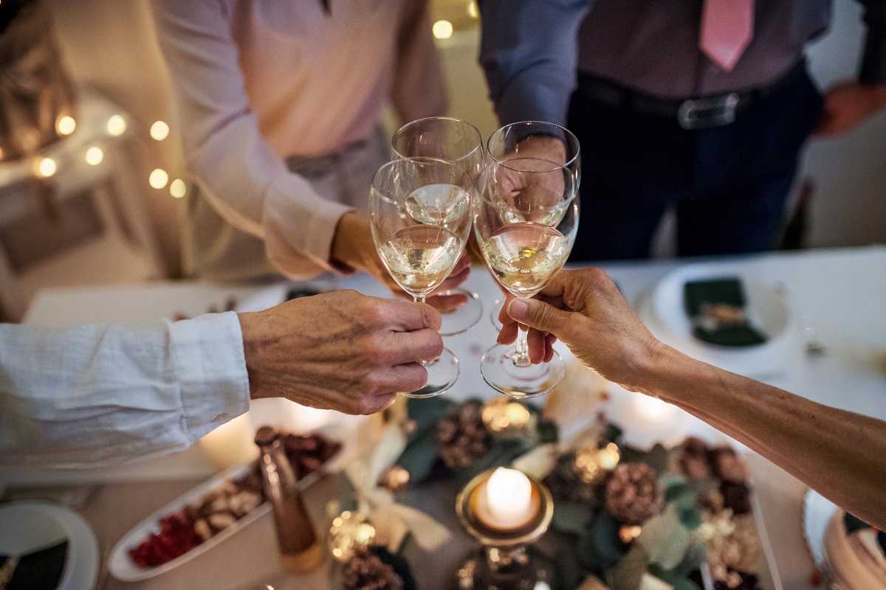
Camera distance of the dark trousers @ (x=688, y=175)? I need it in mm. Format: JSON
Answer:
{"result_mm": 1331}
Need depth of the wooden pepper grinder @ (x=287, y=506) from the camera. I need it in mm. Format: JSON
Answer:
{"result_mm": 904}
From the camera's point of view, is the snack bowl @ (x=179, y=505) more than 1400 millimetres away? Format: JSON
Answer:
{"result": false}
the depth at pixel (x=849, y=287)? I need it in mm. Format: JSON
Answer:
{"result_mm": 1245}
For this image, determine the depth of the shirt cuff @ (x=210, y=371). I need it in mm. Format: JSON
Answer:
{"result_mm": 779}
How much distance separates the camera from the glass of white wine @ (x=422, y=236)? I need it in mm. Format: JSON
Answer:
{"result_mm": 830}
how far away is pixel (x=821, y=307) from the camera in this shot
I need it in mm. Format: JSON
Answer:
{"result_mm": 1215}
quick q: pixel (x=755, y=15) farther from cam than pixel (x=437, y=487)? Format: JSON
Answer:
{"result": true}
